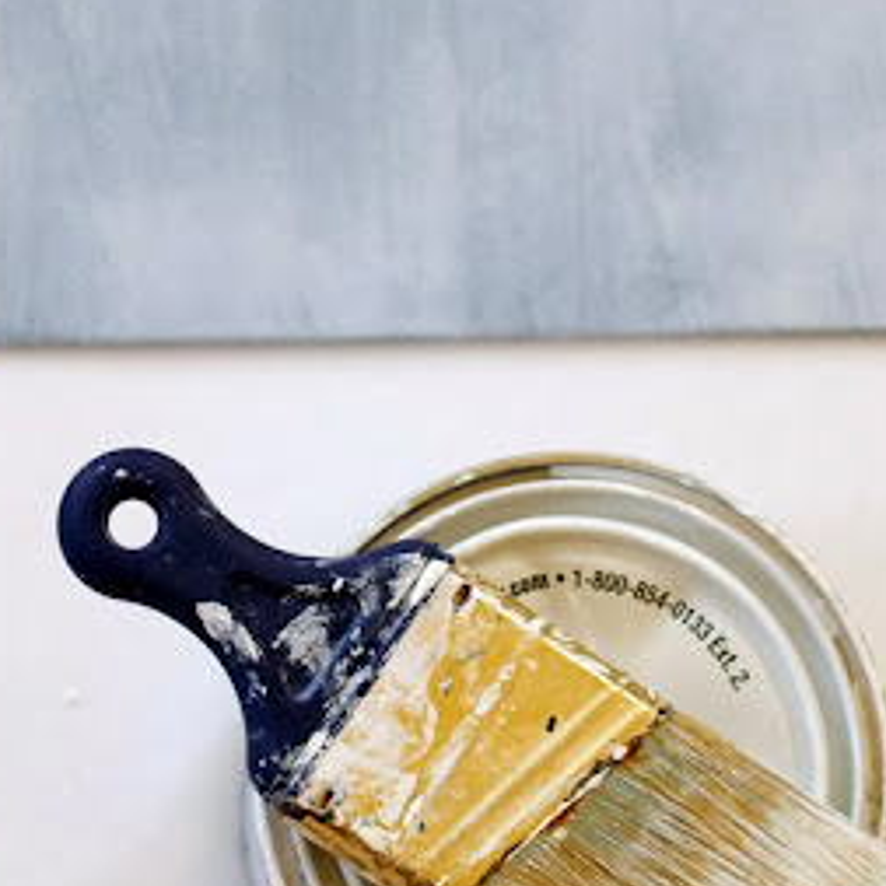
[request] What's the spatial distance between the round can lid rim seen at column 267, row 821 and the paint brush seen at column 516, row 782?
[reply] 47 millimeters
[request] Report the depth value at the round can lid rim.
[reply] 572 millimeters
